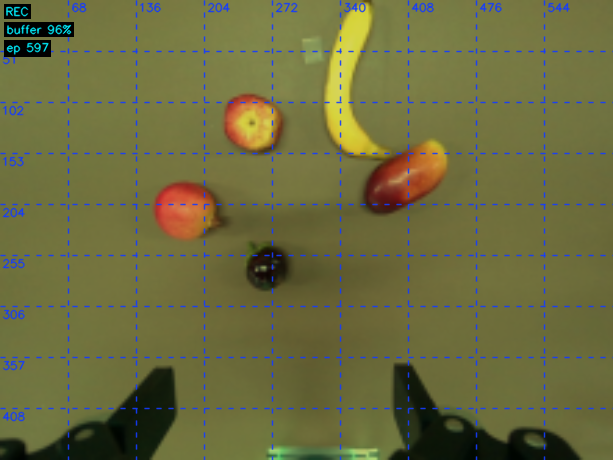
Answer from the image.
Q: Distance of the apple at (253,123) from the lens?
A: About 44.3 cm
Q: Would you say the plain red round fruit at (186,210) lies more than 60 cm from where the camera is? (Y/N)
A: N
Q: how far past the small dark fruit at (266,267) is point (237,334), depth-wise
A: About 9.0 cm
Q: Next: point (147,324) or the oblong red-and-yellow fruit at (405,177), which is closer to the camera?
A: The oblong red-and-yellow fruit at (405,177)
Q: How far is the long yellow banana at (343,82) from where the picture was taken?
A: About 45.3 cm
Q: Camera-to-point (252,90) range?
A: About 49.1 cm
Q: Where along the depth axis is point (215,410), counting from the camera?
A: About 63.8 cm
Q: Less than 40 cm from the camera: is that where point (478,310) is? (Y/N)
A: N
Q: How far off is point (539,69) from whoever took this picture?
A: About 47.4 cm
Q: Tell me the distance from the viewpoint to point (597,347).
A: About 58.3 cm
